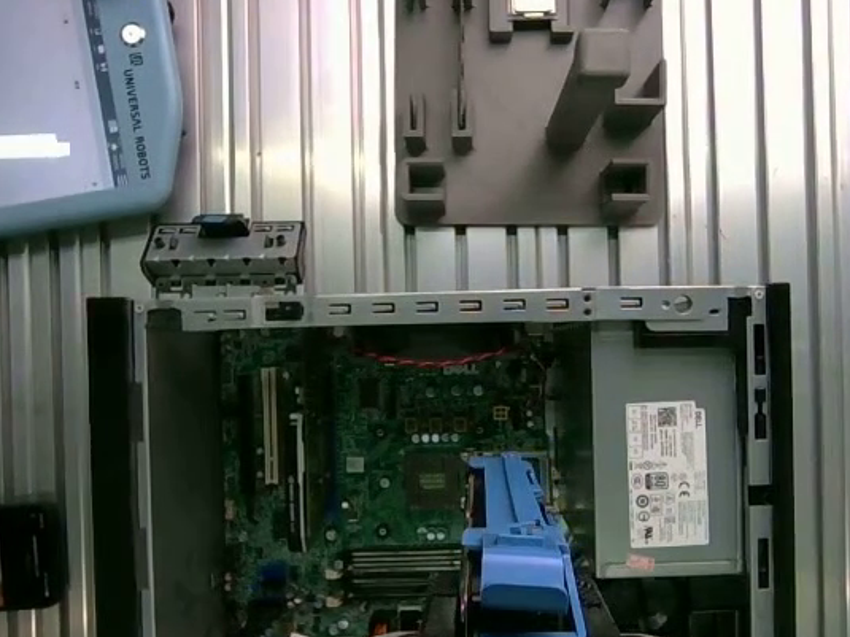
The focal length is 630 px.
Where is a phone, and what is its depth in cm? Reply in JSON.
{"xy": [16, 542], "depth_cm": 47.1}
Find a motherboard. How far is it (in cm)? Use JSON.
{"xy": [351, 437], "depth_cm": 47.1}
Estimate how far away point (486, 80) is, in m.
0.48
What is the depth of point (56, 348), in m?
0.48
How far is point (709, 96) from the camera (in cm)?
49.2
